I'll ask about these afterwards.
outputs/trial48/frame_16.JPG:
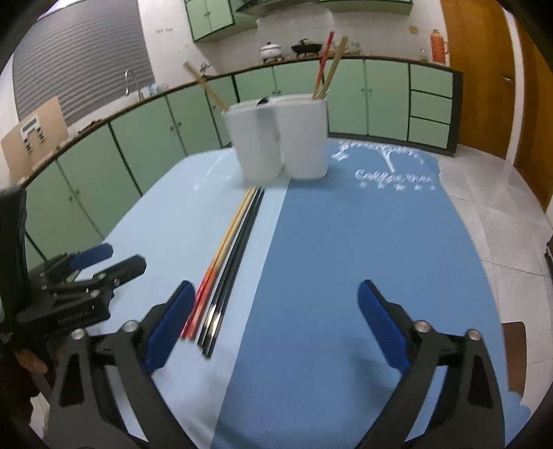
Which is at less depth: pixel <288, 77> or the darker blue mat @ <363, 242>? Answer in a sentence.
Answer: The darker blue mat @ <363, 242> is in front.
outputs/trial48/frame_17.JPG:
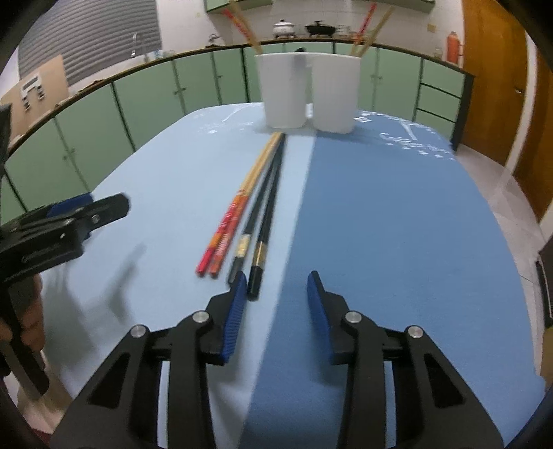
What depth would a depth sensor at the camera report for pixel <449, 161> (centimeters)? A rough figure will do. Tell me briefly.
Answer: 24 centimetres from the camera.
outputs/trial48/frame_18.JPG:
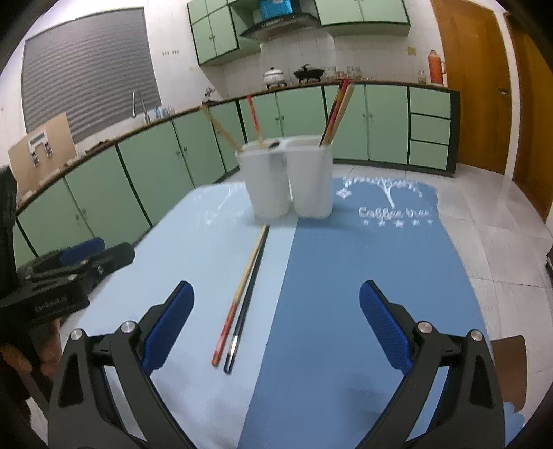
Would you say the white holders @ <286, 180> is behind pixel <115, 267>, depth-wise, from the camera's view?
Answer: yes
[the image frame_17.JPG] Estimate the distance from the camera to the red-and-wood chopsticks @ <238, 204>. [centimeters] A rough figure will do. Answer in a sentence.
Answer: It's about 18 centimetres away.
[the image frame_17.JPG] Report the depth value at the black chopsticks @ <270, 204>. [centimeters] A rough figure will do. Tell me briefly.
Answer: 18 centimetres.
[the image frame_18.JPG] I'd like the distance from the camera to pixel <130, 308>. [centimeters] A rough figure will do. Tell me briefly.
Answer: Approximately 24 centimetres.
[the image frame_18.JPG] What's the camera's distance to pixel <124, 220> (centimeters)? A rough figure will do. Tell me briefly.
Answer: 120 centimetres, roughly.
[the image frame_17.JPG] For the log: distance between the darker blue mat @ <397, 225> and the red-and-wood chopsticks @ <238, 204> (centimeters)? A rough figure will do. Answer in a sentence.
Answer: The distance is about 14 centimetres.
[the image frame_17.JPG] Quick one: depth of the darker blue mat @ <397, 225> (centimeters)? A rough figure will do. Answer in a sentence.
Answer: It's 16 centimetres away.
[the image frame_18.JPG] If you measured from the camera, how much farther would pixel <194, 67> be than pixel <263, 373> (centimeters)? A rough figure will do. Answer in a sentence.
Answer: It's 173 centimetres farther away.
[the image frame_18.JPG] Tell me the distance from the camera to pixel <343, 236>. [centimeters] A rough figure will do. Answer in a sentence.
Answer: It's about 30 centimetres away.
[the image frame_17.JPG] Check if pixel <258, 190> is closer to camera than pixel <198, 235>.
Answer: no
